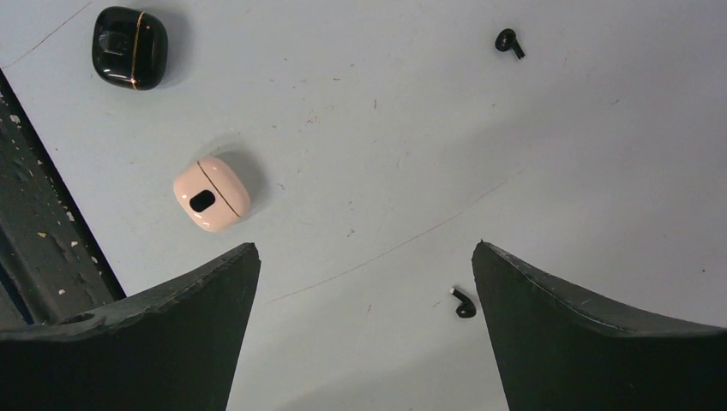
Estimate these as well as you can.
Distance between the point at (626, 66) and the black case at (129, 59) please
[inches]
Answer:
Straight line: 16.6 in.
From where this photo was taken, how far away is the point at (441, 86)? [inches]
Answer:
It's roughly 12.4 in from the lens.
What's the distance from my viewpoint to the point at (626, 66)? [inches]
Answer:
It's roughly 13.7 in from the lens.
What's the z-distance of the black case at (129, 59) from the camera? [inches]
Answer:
Approximately 9.8 in.
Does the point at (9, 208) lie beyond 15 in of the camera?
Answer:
No
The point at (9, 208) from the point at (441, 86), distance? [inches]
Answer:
Around 13.5 in.
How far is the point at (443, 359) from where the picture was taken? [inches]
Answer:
That's 13.8 in.
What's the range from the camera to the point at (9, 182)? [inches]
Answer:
10.3 in.
